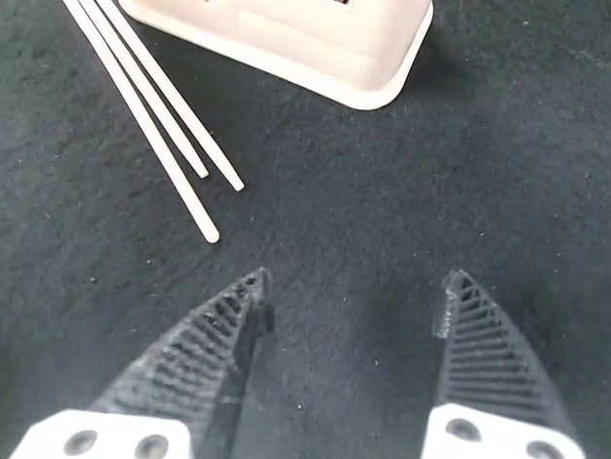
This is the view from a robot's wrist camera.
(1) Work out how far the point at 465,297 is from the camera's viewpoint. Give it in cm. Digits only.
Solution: 12
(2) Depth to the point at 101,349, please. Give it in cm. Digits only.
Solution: 18
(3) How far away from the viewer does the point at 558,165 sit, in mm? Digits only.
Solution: 198
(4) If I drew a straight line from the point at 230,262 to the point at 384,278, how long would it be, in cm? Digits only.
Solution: 7
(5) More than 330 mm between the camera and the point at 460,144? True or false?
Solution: false
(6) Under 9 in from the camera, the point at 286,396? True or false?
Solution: true
